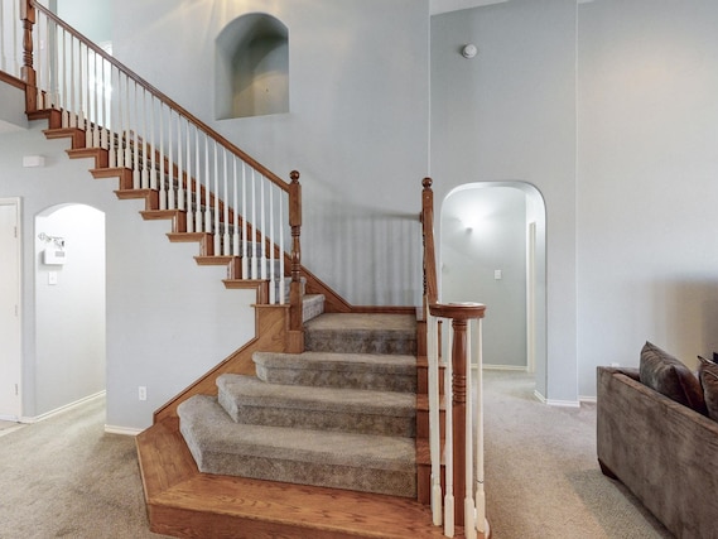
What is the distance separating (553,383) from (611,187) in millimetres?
2047

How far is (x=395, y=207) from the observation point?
376 cm

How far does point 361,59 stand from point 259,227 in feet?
6.28

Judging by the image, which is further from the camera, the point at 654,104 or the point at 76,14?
the point at 76,14

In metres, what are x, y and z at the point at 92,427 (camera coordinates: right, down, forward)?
(-2.35, 1.39, 3.33)

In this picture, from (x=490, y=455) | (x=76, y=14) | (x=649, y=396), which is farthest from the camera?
(x=76, y=14)

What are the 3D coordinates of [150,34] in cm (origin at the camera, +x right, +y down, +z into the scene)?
(-228, -257, 416)

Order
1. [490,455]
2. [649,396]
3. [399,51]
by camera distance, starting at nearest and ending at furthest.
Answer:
1. [649,396]
2. [490,455]
3. [399,51]

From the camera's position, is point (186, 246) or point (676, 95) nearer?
point (186, 246)

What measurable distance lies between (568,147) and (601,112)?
574mm

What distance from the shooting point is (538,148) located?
393cm

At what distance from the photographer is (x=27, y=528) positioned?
201 cm

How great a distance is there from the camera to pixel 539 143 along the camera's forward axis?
3926 millimetres

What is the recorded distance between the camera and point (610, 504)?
2304 millimetres

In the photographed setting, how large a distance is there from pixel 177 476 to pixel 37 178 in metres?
2.96

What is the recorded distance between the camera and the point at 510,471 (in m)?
2.65

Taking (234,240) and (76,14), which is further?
(76,14)

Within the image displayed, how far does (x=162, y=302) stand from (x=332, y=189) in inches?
73.2

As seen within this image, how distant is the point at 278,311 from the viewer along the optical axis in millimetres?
2928

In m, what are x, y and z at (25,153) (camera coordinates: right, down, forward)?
(-3.00, -1.05, 3.38)

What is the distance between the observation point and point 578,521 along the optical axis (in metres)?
2.14

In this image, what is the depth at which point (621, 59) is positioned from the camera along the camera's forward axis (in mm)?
4020

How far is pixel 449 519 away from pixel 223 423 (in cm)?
147
